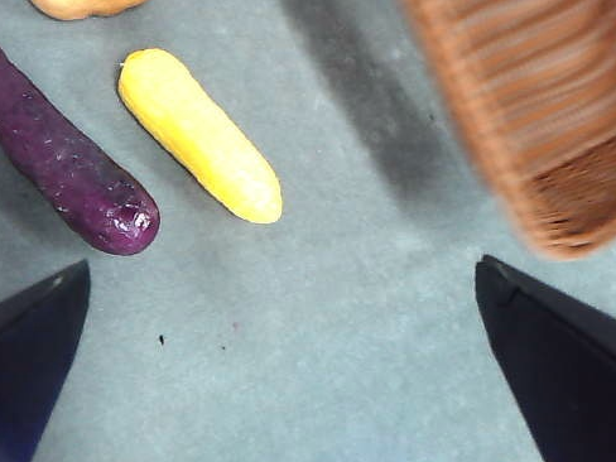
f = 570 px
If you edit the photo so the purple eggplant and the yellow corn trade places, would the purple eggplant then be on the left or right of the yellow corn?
Right.
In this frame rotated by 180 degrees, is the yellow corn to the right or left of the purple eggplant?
Left.
